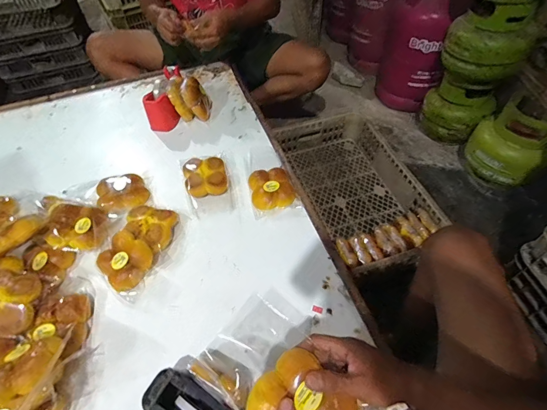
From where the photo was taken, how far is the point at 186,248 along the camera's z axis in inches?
29.35

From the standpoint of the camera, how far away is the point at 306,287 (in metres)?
0.692

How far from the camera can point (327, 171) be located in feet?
4.001

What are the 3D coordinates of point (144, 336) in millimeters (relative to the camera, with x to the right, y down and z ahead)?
(-256, 260, 643)

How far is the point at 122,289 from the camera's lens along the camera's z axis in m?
0.676

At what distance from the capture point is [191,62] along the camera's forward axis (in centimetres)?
123.7

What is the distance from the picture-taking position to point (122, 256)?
0.678 metres

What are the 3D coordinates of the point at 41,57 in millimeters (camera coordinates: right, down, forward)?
(-1070, -682, 1498)

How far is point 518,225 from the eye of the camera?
105.0cm

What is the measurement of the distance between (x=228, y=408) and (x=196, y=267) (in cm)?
30.5

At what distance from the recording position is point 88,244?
2.350ft

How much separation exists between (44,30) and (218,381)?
5.531 ft

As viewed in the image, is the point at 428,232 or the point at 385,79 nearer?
the point at 428,232

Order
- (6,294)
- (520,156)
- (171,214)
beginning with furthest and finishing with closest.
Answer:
1. (520,156)
2. (171,214)
3. (6,294)

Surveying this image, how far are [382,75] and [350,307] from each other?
1140 mm

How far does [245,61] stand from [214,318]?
95.4 cm

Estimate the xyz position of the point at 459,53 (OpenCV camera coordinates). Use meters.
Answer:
(0.595, -0.485, 1.039)

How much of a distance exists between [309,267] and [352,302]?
0.116m

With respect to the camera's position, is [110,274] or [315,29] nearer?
[110,274]

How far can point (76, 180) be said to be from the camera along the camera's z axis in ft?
2.885

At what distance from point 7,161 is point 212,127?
591 millimetres

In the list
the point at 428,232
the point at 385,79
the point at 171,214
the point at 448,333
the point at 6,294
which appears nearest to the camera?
the point at 448,333

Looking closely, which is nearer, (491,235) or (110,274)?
(110,274)
